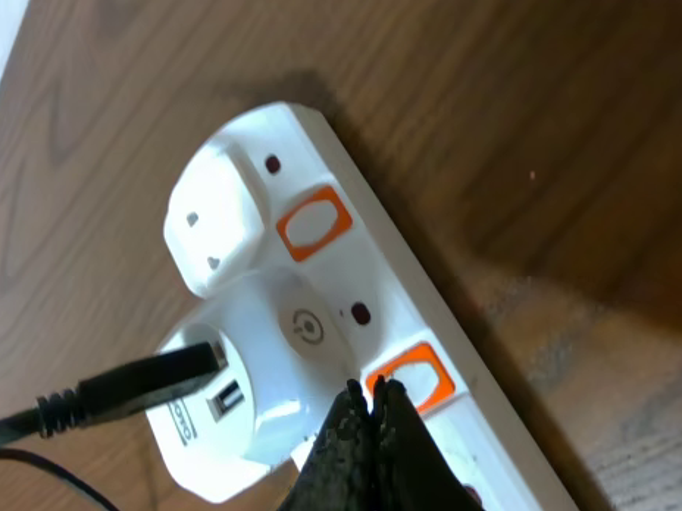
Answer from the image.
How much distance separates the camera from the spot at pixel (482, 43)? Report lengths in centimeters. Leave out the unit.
13.3
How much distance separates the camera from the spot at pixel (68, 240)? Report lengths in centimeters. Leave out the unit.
29.1
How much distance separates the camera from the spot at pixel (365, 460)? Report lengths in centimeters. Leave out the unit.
7.0
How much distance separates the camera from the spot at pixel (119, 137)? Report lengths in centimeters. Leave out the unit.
24.9
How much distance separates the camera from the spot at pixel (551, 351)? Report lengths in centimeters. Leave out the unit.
12.8
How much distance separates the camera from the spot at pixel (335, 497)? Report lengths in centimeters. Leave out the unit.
6.1
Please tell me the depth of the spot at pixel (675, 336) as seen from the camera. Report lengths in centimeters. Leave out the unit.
11.0
